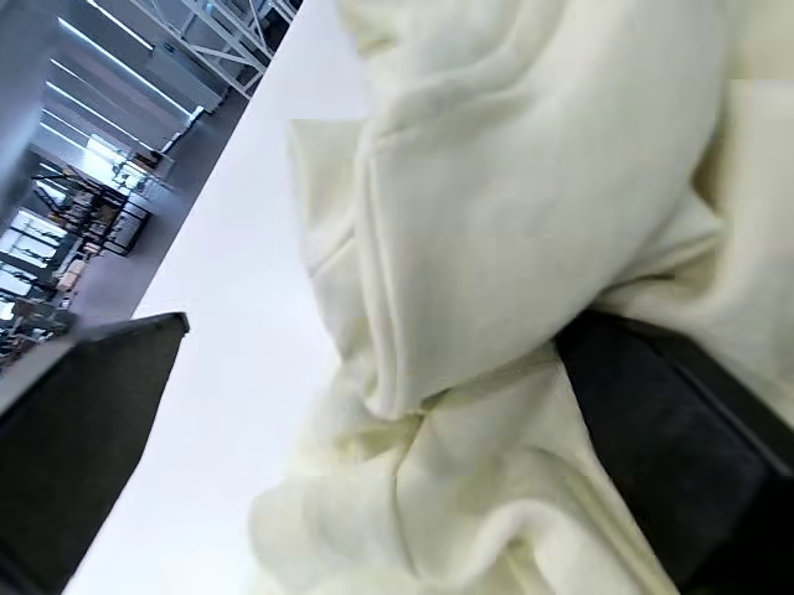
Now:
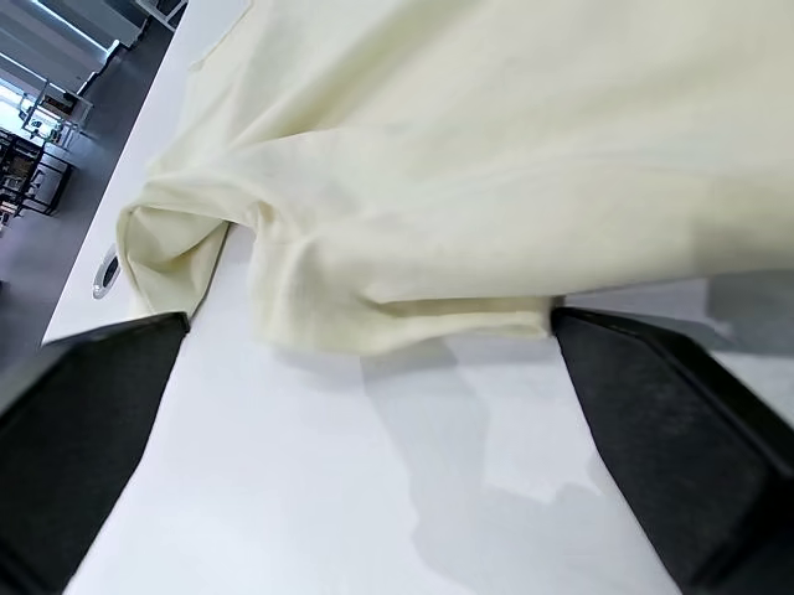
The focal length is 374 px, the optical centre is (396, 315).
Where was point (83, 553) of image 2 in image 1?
on the gripper
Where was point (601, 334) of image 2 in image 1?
on the gripper
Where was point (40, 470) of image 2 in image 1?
on the gripper
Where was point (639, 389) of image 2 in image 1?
on the gripper
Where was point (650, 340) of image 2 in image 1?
on the gripper
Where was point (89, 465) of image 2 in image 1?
on the gripper
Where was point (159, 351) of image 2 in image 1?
on the gripper
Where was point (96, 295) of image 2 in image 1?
hidden
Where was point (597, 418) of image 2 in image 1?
on the gripper
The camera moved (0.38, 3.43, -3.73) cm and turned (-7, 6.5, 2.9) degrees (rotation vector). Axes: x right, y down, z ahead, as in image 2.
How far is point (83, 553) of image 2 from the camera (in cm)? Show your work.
In image 1: it moves with the camera, so can't triangulate
Depth by eye ≈ 6.4 cm
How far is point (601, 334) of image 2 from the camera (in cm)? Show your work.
In image 1: it moves with the camera, so can't triangulate
Depth by eye ≈ 7.6 cm
